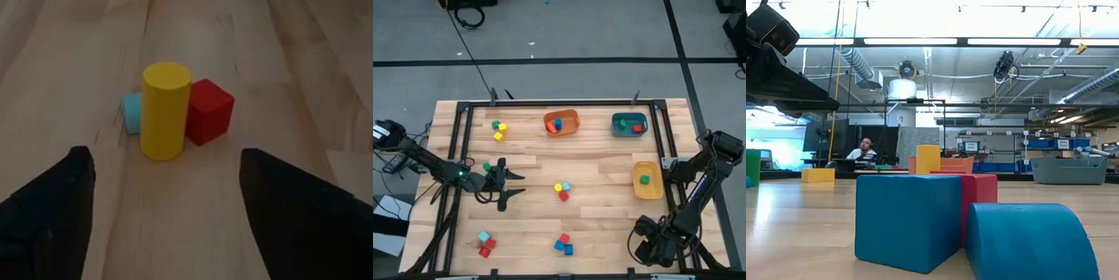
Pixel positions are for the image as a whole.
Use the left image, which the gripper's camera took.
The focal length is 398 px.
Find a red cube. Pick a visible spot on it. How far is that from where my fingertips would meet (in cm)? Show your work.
Where the fingertips would meet: pixel (174, 170), depth ≈ 11.0 cm
Red cube: pixel (210, 112), depth ≈ 25.5 cm
Ahead = object depth - fingertip depth = 25.5 - 11.0 = 14.5 cm
Right of the fingertips ≈ 3.6 cm
Down from the fingertips ≈ -1.2 cm
Straight-line distance = √(ahead² + right² + down²) = √(14.5² + 3.6² + (-1.2)²) = 15.0 cm
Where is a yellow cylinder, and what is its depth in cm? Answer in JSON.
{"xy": [164, 109], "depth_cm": 23.4}
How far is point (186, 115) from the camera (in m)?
0.250
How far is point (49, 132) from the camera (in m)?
0.281
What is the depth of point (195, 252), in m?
0.211
